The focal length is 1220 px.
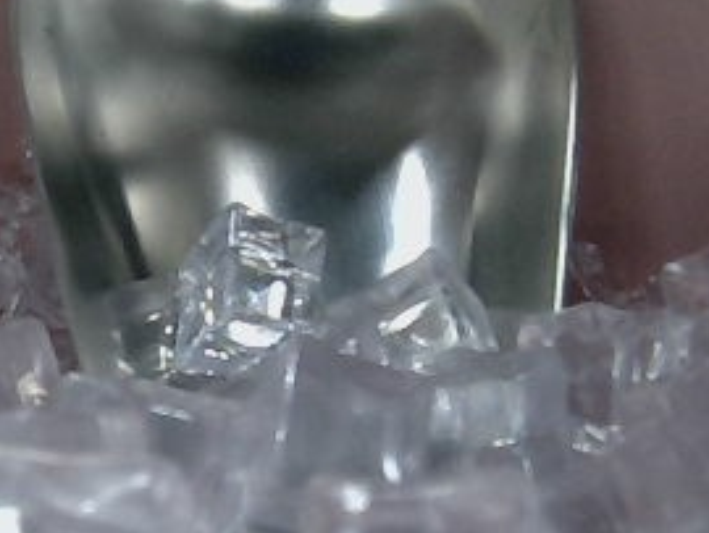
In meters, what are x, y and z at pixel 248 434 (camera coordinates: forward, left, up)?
(0.152, 0.013, -0.021)

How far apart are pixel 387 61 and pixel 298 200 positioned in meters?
0.029

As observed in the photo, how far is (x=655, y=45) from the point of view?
0.237 m

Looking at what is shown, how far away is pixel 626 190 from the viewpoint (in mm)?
245

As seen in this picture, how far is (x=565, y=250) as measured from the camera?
8.90 inches

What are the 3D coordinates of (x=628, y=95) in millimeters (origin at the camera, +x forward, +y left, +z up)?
(241, -50, 31)

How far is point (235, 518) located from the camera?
0.457ft

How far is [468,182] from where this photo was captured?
225 millimetres

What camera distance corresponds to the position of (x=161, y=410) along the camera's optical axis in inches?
6.03

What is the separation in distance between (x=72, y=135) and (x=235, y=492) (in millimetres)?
94

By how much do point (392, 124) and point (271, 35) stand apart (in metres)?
0.026

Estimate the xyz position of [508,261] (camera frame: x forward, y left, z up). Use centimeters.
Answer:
(22.3, -2.7, 0.1)

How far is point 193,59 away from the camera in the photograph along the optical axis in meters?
0.219

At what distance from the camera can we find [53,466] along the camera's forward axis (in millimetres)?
137

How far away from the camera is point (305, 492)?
5.79 inches

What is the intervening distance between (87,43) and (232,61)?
26 millimetres

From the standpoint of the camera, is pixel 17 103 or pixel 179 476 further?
pixel 17 103

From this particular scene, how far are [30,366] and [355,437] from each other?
0.049 meters
